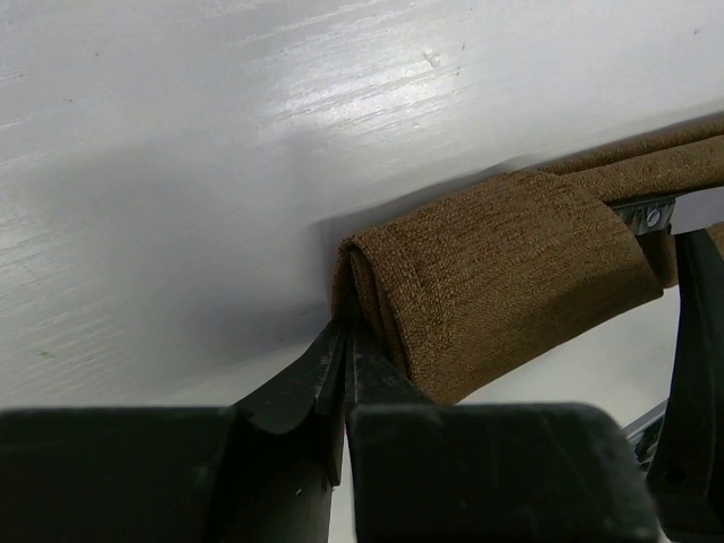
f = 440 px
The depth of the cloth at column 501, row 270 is 13.7 cm.
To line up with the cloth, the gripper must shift right.
